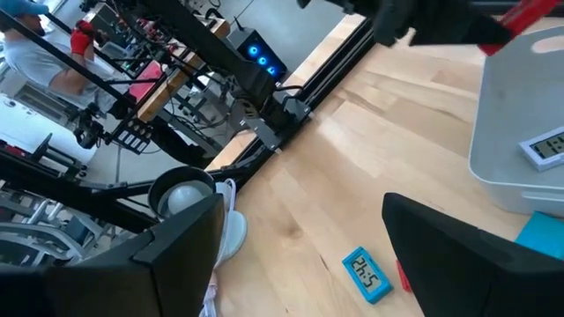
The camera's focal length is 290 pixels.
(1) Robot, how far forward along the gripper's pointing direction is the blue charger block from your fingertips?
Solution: About 13.5 cm
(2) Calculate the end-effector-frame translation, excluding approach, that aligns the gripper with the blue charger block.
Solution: 24.0 cm to the right / 11.3 cm down
